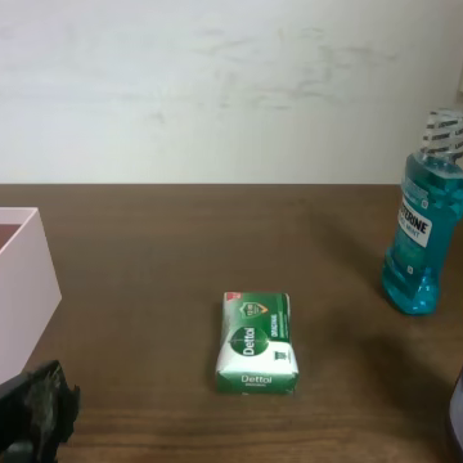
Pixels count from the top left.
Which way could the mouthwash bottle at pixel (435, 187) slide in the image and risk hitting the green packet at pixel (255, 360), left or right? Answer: left
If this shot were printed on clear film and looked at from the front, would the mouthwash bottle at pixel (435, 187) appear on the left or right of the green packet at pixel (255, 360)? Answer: right
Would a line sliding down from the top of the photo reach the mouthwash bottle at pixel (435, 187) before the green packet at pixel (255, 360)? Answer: yes
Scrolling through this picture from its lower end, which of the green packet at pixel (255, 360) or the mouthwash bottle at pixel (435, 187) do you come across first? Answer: the green packet
